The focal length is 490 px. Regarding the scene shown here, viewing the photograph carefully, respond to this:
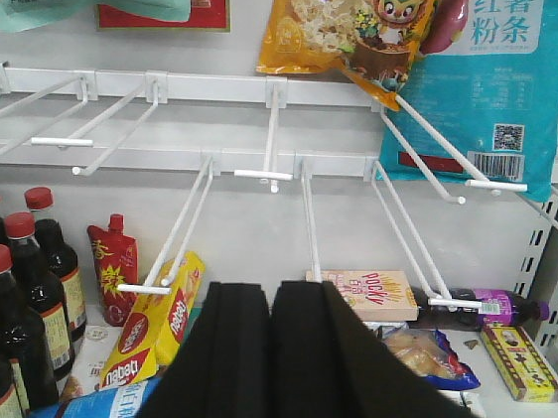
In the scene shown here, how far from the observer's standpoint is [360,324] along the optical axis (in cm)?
9.9

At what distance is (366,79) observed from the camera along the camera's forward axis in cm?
54.5

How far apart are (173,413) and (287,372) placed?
2.2 centimetres

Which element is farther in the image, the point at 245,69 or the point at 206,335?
the point at 245,69

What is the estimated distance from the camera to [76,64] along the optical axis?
60.1cm

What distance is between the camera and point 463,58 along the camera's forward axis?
51.2 cm

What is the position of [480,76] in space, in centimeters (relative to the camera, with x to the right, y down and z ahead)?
(21.0, -13.9, 51.5)

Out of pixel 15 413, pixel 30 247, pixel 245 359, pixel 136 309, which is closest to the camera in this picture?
pixel 245 359

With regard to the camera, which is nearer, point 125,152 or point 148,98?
point 148,98

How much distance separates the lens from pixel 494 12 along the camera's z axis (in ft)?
1.60

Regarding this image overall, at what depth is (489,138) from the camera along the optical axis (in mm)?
537

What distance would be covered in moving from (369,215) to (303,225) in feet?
0.32

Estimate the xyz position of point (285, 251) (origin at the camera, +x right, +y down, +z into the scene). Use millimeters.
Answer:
(9, 65, 749)

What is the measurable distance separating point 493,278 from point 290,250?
0.32m

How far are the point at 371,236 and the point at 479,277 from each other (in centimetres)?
19.0

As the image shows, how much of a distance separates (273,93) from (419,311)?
393 mm

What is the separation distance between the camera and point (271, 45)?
581 mm

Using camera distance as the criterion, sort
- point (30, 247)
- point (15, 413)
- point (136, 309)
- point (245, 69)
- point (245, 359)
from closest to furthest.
point (245, 359) < point (15, 413) < point (30, 247) < point (245, 69) < point (136, 309)

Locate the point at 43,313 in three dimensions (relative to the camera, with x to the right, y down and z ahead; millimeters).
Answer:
(-273, 121, 569)

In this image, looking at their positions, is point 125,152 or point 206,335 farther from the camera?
point 125,152

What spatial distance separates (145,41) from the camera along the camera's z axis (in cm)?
59.1

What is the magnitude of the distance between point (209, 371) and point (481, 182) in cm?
33.0

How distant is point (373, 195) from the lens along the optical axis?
0.71 metres
